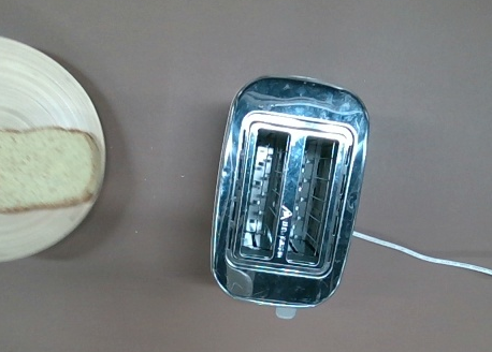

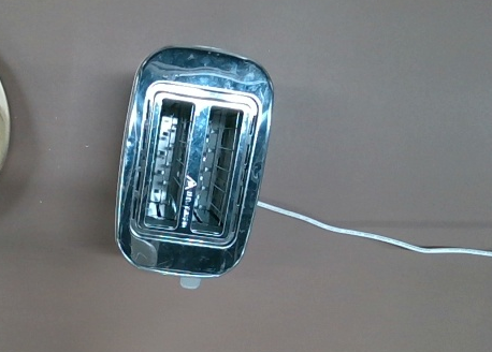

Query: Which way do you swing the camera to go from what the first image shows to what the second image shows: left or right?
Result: right
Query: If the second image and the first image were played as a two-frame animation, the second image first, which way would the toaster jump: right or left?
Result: right
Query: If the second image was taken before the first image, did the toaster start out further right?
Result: no
